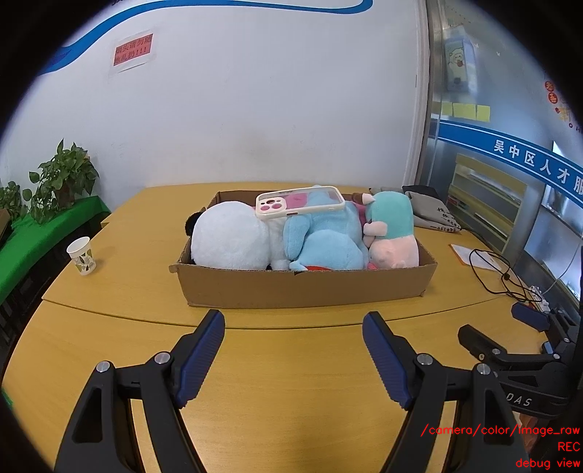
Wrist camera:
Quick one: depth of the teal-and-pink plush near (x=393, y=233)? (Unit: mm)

349

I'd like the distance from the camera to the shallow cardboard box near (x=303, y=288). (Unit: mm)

319

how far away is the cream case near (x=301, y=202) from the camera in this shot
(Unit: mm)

358

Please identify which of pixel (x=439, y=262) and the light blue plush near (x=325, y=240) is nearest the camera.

light blue plush near (x=325, y=240)

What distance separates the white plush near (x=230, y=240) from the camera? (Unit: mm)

306

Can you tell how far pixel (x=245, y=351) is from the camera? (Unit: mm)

277

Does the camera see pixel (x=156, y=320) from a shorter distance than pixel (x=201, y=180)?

yep

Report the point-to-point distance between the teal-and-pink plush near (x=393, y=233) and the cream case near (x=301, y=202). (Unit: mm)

164

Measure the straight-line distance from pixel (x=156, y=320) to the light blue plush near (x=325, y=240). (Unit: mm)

295

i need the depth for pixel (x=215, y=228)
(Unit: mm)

310

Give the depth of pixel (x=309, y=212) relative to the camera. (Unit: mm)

346

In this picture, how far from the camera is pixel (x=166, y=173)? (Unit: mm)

868

